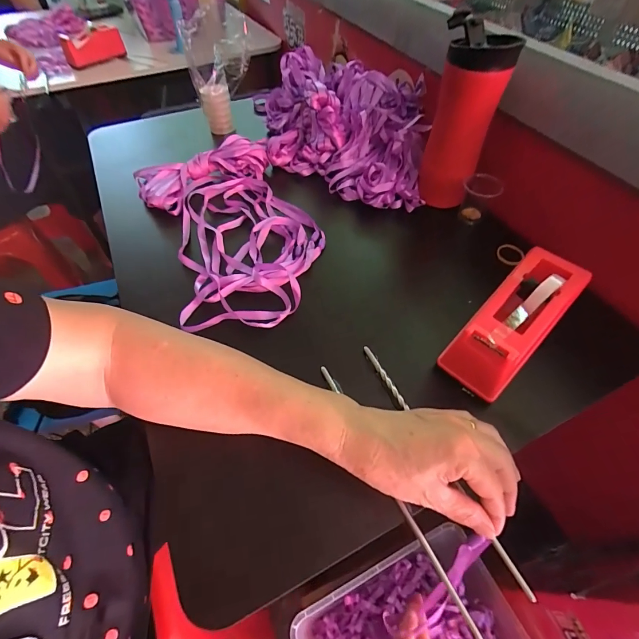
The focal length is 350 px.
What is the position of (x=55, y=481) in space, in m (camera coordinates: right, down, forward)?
(-0.209, 0.128, 0.276)

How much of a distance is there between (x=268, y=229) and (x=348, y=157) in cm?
18.6

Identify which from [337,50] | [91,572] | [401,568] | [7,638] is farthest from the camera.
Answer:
[337,50]

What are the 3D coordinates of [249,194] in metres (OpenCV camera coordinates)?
(-0.109, -0.195, 0.542)

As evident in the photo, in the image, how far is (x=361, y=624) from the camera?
0.564m

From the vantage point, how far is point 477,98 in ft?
1.311

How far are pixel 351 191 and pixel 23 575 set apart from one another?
1.670 ft

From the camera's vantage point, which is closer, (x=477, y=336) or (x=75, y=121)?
(x=477, y=336)

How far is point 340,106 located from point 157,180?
30.5 cm

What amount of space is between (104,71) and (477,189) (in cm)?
114.5

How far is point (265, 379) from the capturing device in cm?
28.2

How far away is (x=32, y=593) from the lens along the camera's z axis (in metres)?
0.214

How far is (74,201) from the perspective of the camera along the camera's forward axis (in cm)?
117.1

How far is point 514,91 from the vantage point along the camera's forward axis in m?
0.430

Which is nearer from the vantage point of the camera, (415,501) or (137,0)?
(415,501)

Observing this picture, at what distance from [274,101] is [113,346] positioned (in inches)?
22.14

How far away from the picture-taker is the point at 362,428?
0.834 ft

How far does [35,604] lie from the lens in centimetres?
21.7

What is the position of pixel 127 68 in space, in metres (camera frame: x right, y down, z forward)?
(-0.580, -0.756, 1.049)

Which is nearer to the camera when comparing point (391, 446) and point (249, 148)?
point (391, 446)

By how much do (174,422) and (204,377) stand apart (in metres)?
0.054

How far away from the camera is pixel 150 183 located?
52.9 cm

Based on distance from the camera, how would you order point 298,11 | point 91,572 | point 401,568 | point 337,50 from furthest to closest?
point 298,11 > point 337,50 > point 401,568 > point 91,572
